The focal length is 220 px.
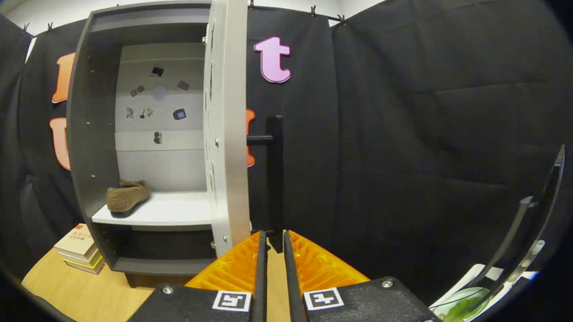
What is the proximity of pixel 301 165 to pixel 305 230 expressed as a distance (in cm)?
41.8

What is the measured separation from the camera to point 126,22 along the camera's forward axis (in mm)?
321

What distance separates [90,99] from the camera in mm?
397

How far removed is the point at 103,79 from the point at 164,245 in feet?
2.077

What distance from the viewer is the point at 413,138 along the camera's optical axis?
84.4cm

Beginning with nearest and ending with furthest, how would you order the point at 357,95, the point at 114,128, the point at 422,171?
the point at 114,128 → the point at 422,171 → the point at 357,95

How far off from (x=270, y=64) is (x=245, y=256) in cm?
104.5

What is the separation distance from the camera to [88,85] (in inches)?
14.63

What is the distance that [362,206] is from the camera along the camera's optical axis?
1.125 metres

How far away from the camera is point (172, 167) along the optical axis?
0.673 meters

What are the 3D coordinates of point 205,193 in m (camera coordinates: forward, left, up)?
(0.669, 0.257, -0.123)

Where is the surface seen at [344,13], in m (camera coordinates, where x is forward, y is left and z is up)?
(1.539, -0.568, 1.524)

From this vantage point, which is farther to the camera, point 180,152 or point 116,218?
point 180,152

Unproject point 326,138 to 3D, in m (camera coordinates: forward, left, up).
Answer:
(1.119, -0.208, 0.133)

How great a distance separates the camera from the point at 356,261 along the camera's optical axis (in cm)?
114.8

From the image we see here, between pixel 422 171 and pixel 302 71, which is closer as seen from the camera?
pixel 422 171

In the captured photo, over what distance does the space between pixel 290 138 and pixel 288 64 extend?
42.9 centimetres

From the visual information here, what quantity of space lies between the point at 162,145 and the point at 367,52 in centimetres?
108.3

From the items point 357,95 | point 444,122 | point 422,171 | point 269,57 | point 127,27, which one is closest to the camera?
point 127,27

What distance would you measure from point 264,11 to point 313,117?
72.3 centimetres

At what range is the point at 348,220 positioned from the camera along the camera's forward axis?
3.826 ft

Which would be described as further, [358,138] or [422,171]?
[358,138]

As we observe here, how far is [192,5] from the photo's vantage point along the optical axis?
0.364 meters
